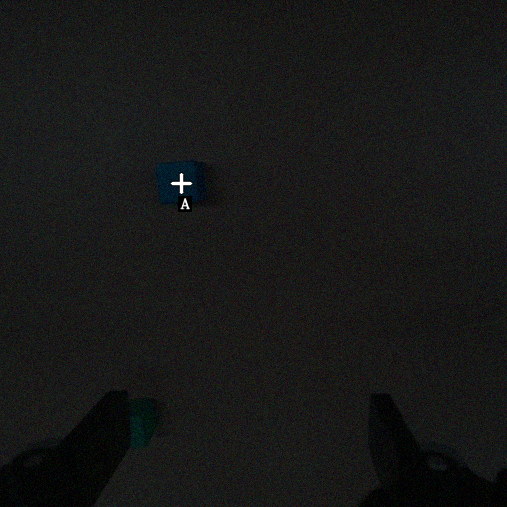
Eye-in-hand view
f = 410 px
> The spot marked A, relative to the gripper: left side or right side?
Left
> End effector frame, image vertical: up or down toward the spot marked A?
Up
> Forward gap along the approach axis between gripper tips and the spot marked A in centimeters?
Approx. 34.2 cm
